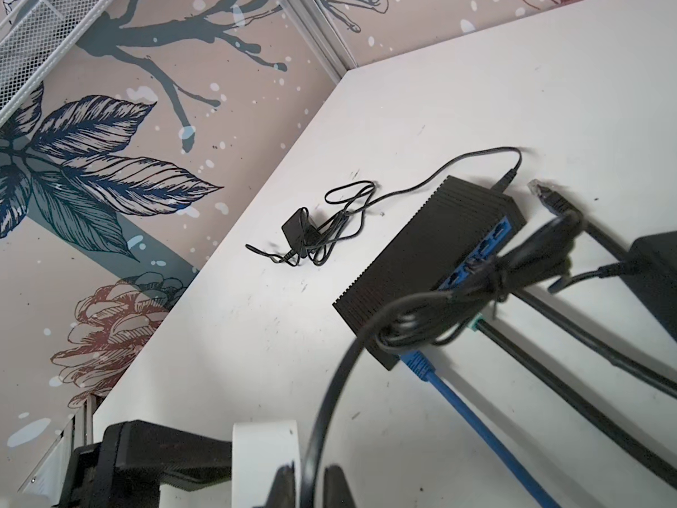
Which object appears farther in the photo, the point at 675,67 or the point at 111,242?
the point at 111,242

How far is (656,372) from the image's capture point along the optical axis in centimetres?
18.4

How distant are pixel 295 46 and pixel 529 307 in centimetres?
63.7

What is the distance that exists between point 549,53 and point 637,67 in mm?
90

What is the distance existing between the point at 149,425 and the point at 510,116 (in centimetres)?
36.4

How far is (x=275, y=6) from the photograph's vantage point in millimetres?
671

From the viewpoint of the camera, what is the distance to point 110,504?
0.152 meters

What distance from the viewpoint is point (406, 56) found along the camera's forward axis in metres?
0.574

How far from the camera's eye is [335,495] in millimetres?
79

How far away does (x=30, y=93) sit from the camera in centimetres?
47.7

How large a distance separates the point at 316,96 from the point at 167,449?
0.692 meters

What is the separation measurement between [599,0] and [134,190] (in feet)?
2.069

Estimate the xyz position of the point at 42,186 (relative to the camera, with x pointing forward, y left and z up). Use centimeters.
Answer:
(53.4, 44.5, 9.5)

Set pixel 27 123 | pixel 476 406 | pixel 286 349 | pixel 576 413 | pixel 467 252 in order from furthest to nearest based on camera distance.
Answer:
1. pixel 27 123
2. pixel 286 349
3. pixel 467 252
4. pixel 476 406
5. pixel 576 413

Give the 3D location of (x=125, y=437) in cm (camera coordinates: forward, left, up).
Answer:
(16.7, 10.1, -8.1)

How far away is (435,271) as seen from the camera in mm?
273

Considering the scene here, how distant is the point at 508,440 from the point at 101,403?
0.655 meters

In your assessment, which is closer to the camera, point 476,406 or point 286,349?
point 476,406

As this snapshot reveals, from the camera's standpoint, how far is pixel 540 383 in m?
0.216

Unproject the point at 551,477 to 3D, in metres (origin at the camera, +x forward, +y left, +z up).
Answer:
(0.189, -0.103, -0.102)

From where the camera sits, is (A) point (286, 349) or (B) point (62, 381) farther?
(B) point (62, 381)

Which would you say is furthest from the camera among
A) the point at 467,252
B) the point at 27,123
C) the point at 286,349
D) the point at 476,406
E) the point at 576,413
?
the point at 27,123

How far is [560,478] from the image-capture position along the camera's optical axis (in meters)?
0.187
